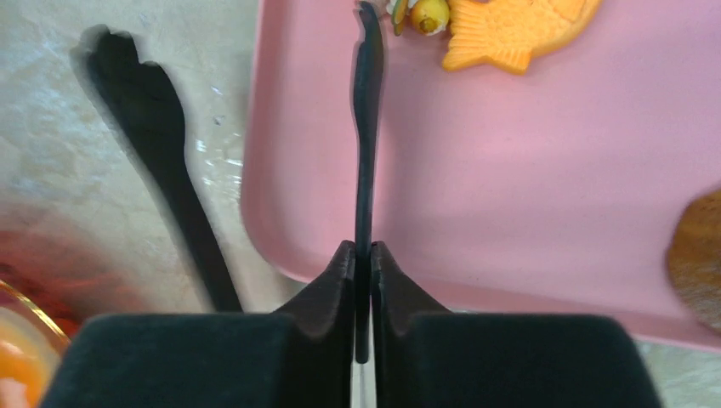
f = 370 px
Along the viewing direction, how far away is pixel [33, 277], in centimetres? 18.5
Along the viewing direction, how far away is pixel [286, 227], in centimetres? 16.8
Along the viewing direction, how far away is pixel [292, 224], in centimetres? 16.7
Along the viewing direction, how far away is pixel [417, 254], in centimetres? 16.4
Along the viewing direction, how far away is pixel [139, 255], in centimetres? 17.8
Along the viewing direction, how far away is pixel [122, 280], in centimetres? 18.1
